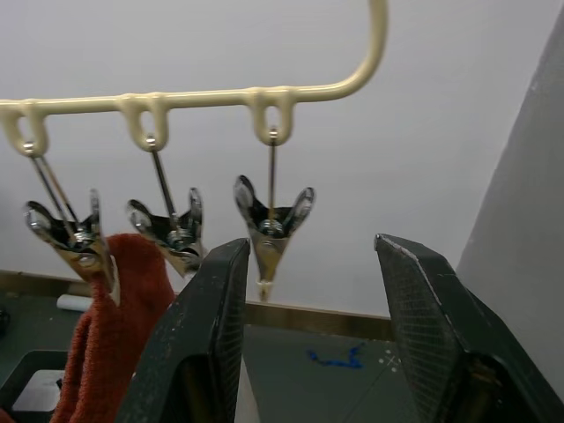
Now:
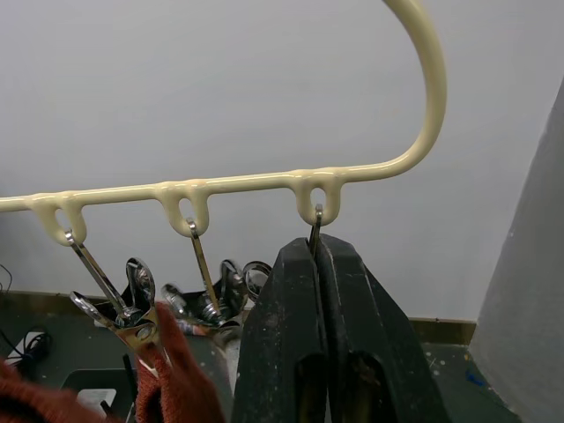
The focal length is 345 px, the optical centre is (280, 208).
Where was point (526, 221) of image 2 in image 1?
[486, 228]
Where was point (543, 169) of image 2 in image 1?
[503, 180]
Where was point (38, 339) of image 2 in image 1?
out of view
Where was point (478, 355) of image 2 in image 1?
hidden
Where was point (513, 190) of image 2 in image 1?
[476, 199]
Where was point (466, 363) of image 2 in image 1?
hidden
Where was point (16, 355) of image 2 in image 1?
out of view
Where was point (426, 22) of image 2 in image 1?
out of view
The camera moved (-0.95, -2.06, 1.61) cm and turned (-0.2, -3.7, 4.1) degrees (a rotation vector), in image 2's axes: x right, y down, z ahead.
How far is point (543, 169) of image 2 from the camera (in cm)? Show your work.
Match in image 1: (503, 180)
Lens distortion: too large to triangulate
Depth ≈ 72.0 cm
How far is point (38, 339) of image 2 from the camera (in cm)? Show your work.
Match in image 1: out of view, so can't triangulate
Depth ≈ 94.1 cm
